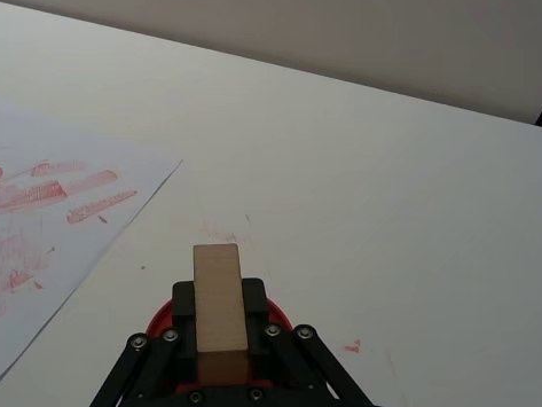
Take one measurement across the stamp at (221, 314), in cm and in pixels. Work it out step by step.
Physical size ≈ 1.6 cm
Opposite edges: (195, 316), (244, 313)
Size in pixels = √((244 - 195)² + (316 - 313)²) = 49 px
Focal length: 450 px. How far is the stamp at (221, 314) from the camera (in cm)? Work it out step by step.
Depth = focal length · physical size / size in pixels = 450 · 1.6 / 49 = 14.7 cm
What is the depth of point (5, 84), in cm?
35.3
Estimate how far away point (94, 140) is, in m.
0.301
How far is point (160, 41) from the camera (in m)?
0.406
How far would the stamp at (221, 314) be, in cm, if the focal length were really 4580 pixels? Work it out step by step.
Depth = focal length · physical size / size in pixels = 4580 · 1.6 / 49 = 149.6 cm
